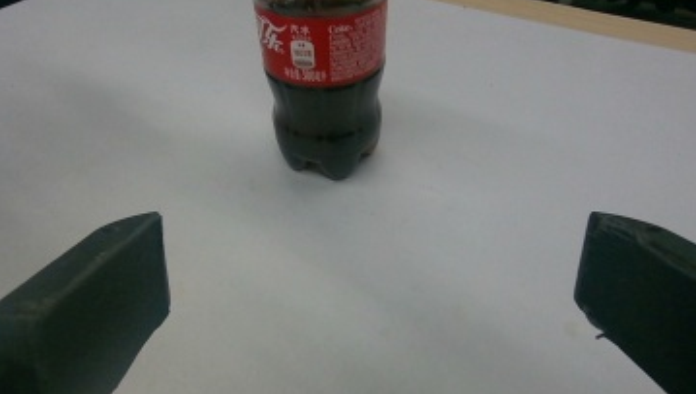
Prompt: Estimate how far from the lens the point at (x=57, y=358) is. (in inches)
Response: Approximately 2.2 in.

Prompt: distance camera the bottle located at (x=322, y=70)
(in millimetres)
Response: Approximately 188 mm.

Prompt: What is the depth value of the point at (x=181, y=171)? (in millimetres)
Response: Approximately 254 mm.

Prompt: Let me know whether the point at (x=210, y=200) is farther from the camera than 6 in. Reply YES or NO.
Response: YES.

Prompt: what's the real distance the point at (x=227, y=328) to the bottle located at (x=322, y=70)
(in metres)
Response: Approximately 0.123 m.

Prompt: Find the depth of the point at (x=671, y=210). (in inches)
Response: Approximately 8.8 in.

